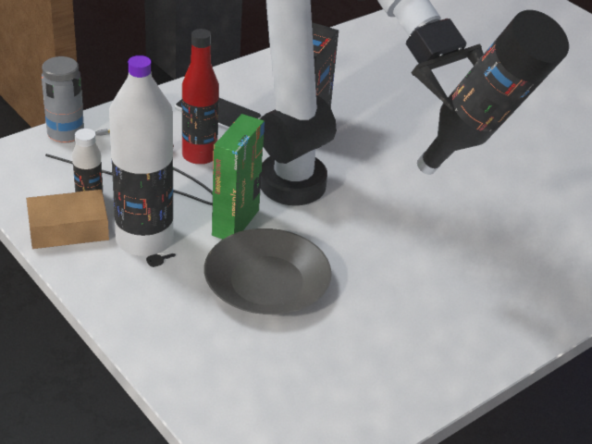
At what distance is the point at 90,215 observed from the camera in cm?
161.5

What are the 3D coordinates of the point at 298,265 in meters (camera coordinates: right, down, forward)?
(0.003, 0.064, 1.617)

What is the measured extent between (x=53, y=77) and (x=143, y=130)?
0.338 metres

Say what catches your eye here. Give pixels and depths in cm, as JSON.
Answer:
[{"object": "plate", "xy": [267, 271], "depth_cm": 160.4}]

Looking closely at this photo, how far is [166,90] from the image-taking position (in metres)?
1.967

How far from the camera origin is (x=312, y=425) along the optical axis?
1.389m

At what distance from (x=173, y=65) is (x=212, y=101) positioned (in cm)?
179.9

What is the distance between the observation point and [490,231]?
67.59 inches

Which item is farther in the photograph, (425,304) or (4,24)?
(4,24)

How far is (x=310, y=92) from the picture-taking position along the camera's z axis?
1645 mm

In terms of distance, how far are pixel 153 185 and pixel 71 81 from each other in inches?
12.55

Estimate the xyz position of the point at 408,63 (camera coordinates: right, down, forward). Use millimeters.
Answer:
(218, -308, 2097)

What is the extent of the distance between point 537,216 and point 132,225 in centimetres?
65.6

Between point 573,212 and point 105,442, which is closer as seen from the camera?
point 573,212

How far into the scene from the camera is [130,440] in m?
2.384

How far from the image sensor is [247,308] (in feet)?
4.980

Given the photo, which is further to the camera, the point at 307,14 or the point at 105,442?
the point at 105,442

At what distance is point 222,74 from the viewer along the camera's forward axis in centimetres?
202.1
